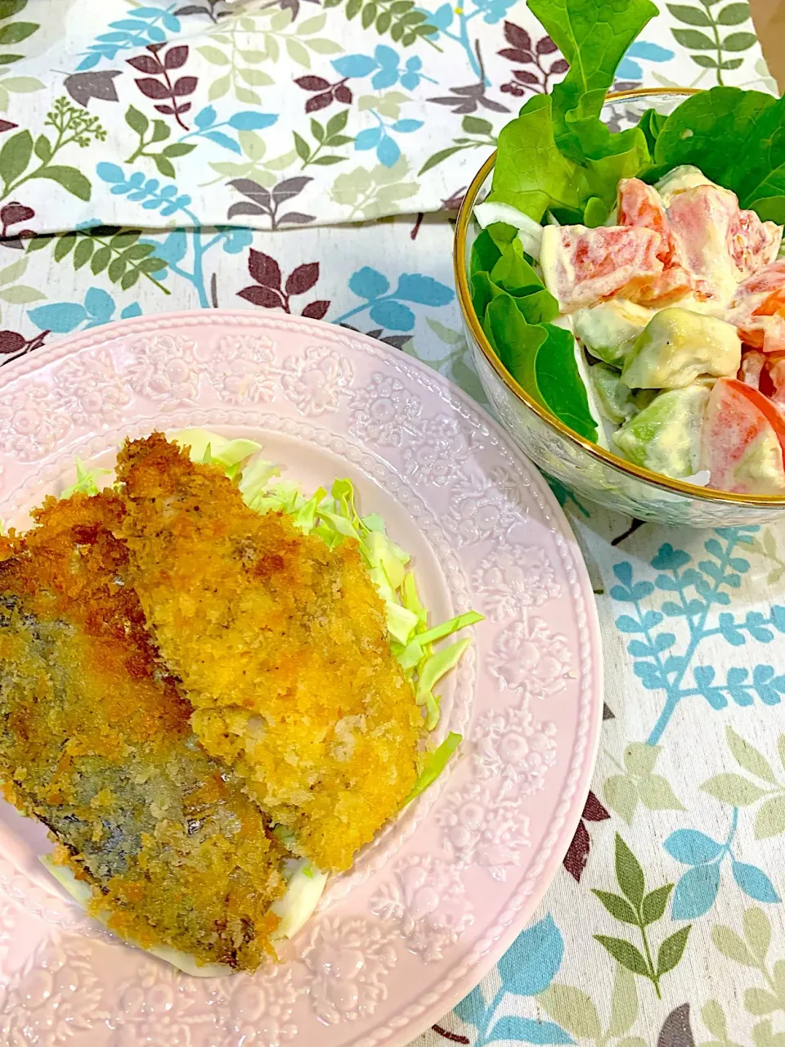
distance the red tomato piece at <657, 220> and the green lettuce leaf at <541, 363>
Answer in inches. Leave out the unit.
2.5
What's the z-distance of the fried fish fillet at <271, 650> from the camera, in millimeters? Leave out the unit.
315
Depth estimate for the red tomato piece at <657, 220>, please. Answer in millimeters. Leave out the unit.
357
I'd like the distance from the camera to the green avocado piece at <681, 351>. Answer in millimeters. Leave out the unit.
331
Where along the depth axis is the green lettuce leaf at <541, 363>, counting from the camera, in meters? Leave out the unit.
0.343
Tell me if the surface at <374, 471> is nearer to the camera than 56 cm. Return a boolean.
true
